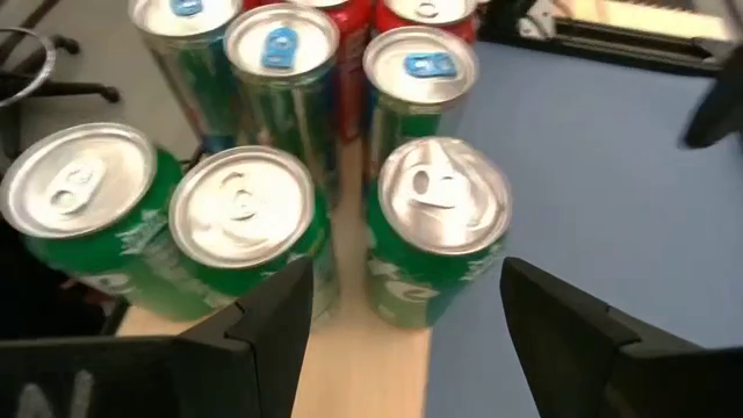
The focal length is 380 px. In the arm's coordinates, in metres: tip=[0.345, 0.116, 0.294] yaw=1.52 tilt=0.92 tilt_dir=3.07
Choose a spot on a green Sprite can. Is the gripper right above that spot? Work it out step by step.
Green Sprite can: pixel (439, 196)
Going straight down, the gripper lands at: (384, 371)
Gap right in the picture ≈ 0.015 m
Gap up in the picture ≈ 0.039 m
Picture right, in the arm's axes = (cos(yaw), sin(yaw)) = (cos(1.52), sin(1.52)) = (0.051, 0.999)
Picture up, in the arm's axes = (-sin(yaw), cos(yaw)) = (-0.999, 0.051)
Move = gap right × picture right + gap up × picture up = 0.015 × (0.051, 0.999) + 0.039 × (-0.999, 0.051) = (-0.038, 0.017) m
Goal = tip + move = (0.345, 0.116) + (-0.038, 0.017) = (0.307, 0.133) m
Length of the move = √((-0.038)² + 0.017²) = 0.042 m
Lined up (within 0.02 m)? 0.042 ≥ 0.02, so no
